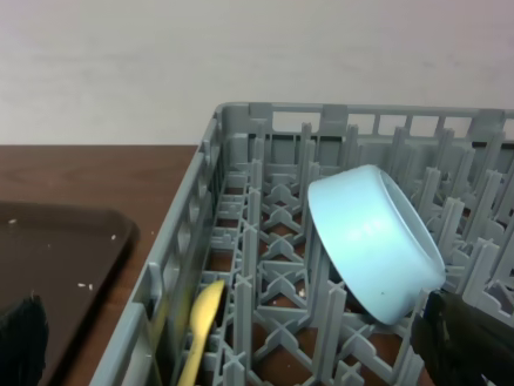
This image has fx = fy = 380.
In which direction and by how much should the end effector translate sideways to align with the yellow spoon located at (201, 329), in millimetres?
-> 19 millimetres to the left
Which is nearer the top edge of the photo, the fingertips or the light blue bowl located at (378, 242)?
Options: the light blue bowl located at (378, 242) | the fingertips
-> the light blue bowl located at (378, 242)
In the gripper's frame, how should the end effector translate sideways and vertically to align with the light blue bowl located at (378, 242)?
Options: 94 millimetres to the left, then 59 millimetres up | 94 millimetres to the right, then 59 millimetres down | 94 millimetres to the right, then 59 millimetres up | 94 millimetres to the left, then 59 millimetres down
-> 94 millimetres to the right, then 59 millimetres down
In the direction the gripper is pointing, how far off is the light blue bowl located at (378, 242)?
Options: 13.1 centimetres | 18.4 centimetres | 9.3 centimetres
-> 13.1 centimetres
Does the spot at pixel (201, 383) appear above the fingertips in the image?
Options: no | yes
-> no
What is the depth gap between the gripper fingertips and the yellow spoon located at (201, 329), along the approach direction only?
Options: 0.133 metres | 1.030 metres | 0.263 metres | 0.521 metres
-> 0.133 metres
